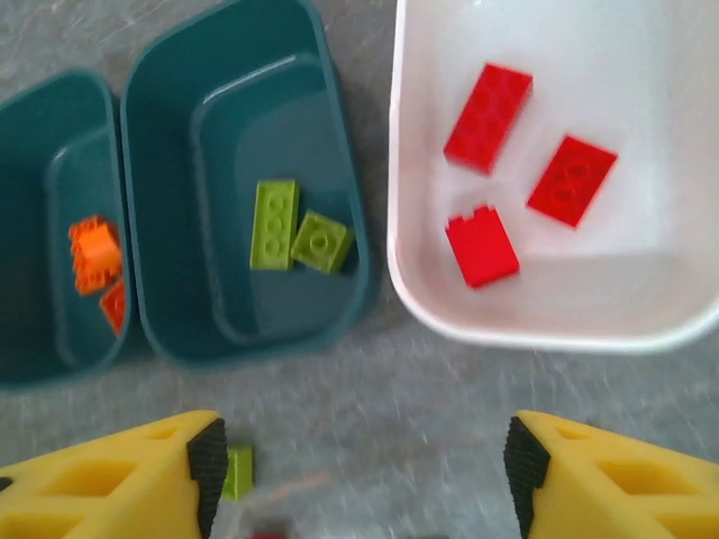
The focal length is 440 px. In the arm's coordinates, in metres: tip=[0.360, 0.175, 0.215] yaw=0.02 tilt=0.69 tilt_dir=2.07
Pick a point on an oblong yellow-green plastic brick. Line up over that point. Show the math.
Oblong yellow-green plastic brick: at (278, 195)
Spot straight below the gripper: (476, 363)
Gap right in the image ≈ -0.136 m
Gap up in the image ≈ 0.119 m
Image right, in the arm's axes = (cos(yaw), sin(yaw)) = (cos(0.02), sin(0.02)) = (1.000, 0.020)
Image up, in the arm's axes = (-sin(yaw), cos(yaw)) = (-0.020, 1.000)
Move = gap right × image right + gap up × image up = -0.136 × (1.000, 0.020) + 0.119 × (-0.020, 1.000) = (-0.138, 0.116) m
Goal = tip + move = (0.360, 0.175) + (-0.138, 0.116) = (0.222, 0.291) m
Length of the move = √((-0.138)² + 0.116²) = 0.180 m
Already lined up (within 0.02 m)? 0.180 ≥ 0.02, so no
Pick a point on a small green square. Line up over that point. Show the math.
Small green square: at (238, 485)
Spot straight below the gripper: (476, 363)
Gap right in the image ≈ -0.161 m
Gap up in the image ≈ -0.086 m
Image right, in the arm's axes = (cos(yaw), sin(yaw)) = (cos(0.02), sin(0.02)) = (1.000, 0.020)
Image up, in the arm's axes = (-sin(yaw), cos(yaw)) = (-0.020, 1.000)
Move = gap right × image right + gap up × image up = -0.161 × (1.000, 0.020) + (-0.086) × (-0.020, 1.000) = (-0.159, -0.089) m
Goal = tip + move = (0.360, 0.175) + (-0.159, -0.089) = (0.201, 0.086) m
Length of the move = √((-0.159)² + (-0.089)²) = 0.182 m
Already lined up (within 0.02 m)? 0.182 ≥ 0.02, so no
